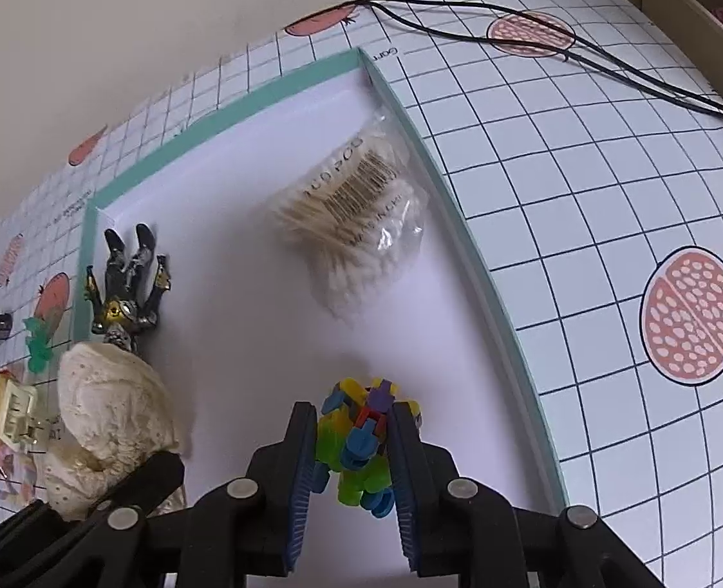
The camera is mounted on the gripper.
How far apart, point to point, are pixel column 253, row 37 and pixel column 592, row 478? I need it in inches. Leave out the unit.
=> 18.3
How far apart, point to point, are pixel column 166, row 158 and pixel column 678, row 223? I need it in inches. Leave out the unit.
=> 12.5
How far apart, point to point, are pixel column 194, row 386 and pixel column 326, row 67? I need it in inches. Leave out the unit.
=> 8.1
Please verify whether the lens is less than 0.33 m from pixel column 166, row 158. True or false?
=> true
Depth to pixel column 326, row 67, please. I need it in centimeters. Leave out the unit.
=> 22.1
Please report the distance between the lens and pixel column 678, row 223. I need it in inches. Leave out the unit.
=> 5.9
